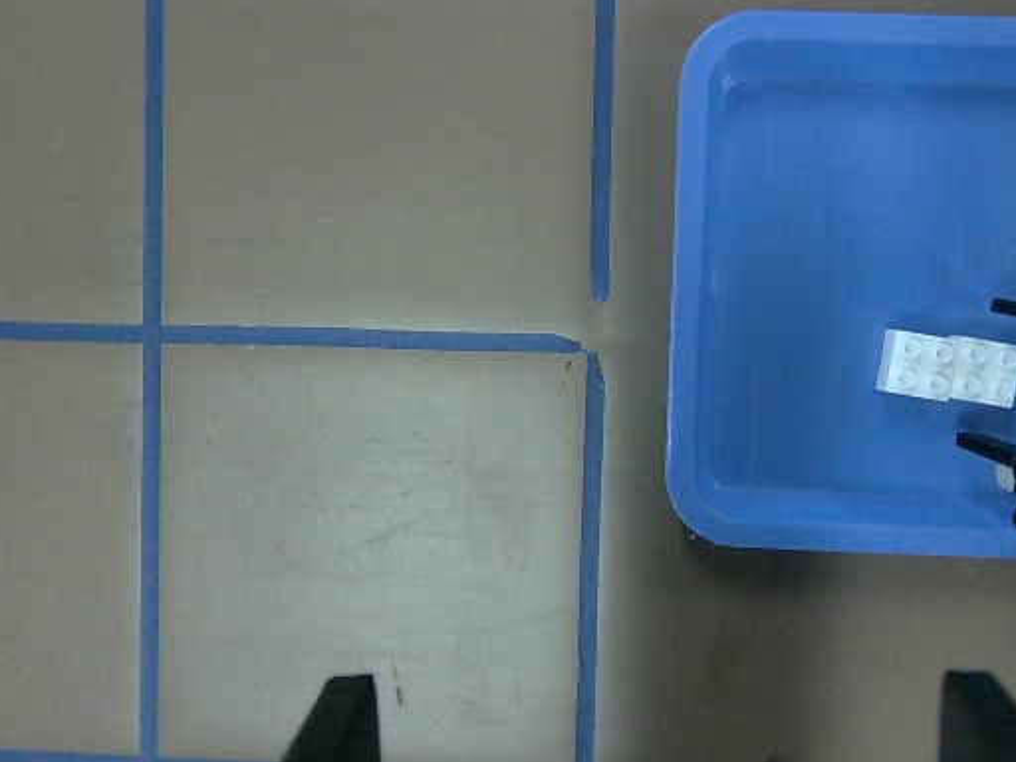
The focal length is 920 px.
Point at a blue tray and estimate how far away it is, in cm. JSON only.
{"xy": [889, 171], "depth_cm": 48.4}
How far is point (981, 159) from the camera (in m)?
0.48
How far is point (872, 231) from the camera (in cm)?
48.6
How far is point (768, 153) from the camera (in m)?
0.48
